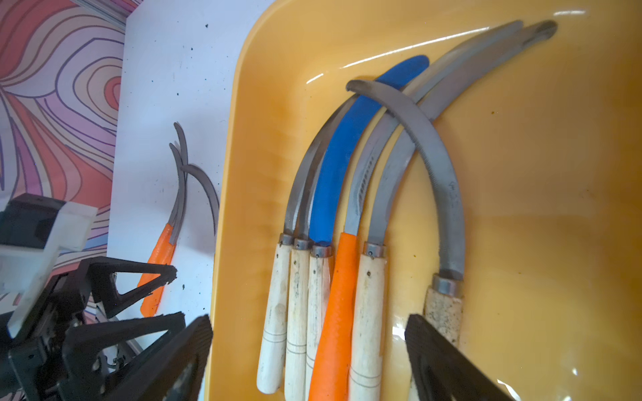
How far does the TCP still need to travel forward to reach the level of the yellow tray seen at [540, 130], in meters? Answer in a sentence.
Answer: Looking down the gripper's axis, the fingertips are behind the yellow tray seen at [540, 130] by 0.075 meters.
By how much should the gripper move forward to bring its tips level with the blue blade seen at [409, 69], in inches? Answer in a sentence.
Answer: In the gripper's forward direction, the gap from the tips to the blue blade seen at [409, 69] measures 5.3 inches.
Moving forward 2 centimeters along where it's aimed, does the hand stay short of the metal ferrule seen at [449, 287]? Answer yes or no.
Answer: Yes.
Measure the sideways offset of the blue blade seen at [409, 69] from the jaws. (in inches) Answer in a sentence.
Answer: The lateral move that lines the hand up with the blue blade seen at [409, 69] is 2.9 inches right.
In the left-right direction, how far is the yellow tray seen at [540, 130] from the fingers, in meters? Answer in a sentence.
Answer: The left/right displacement of the yellow tray seen at [540, 130] relative to the tool tip is 0.136 meters right.
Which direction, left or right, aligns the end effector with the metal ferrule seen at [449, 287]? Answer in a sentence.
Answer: To center on the metal ferrule seen at [449, 287], the arm must translate right.
